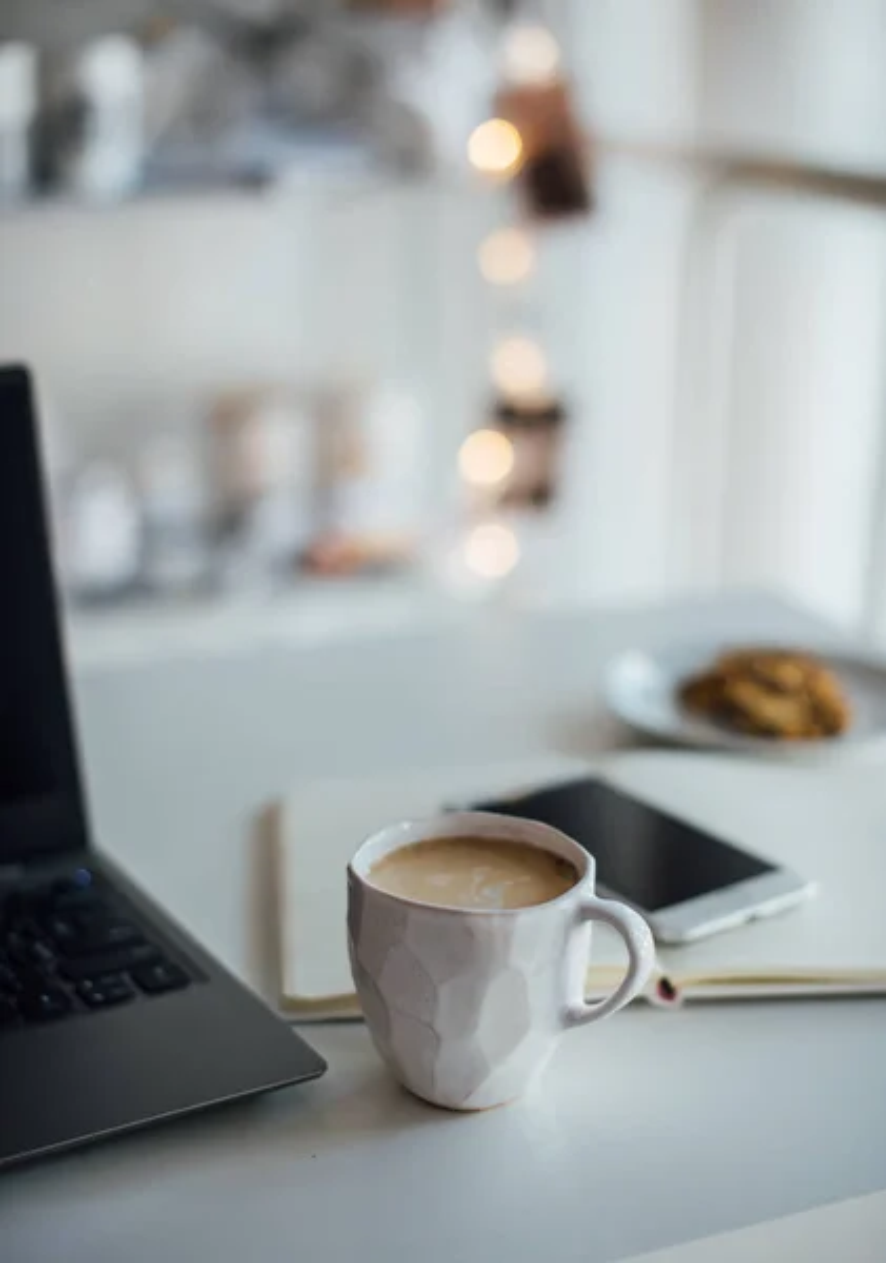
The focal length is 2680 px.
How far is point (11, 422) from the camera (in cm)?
113.4
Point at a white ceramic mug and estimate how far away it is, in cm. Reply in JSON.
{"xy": [478, 969], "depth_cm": 93.0}
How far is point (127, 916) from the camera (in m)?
1.07
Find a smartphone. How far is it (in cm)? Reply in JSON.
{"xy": [661, 859], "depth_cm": 110.9}
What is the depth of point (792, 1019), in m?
1.02
